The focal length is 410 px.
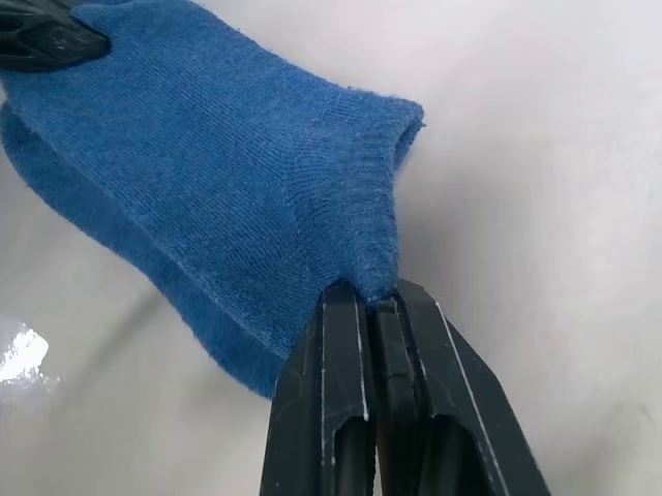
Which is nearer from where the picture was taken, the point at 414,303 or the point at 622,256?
the point at 414,303

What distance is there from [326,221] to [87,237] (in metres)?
0.100

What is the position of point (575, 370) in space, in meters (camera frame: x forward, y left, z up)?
(0.114, -0.071, -0.034)

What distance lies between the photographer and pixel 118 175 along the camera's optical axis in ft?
0.414

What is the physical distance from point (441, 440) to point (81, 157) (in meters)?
0.132

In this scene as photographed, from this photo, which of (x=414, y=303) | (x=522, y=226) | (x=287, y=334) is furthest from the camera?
(x=522, y=226)

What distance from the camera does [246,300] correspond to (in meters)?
0.108

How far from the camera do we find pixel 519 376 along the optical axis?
0.377 feet

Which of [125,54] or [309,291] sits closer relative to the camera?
[309,291]

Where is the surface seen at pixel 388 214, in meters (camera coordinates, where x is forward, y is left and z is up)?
(0.093, -0.015, 0.008)

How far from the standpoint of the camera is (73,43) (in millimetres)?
140

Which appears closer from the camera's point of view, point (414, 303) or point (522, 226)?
point (414, 303)

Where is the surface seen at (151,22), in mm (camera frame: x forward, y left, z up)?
(146, 63, 82)

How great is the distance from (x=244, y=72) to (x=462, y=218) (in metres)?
0.087

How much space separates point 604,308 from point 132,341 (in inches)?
5.78

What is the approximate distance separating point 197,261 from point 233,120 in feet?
0.154

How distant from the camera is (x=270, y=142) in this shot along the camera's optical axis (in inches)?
4.74

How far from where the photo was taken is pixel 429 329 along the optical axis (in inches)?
2.71

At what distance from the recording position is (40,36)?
137 millimetres

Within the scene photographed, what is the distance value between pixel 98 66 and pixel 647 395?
201mm

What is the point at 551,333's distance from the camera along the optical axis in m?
0.119

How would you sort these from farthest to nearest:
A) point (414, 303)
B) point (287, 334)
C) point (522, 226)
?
point (522, 226) → point (287, 334) → point (414, 303)

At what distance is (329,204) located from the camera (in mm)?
102
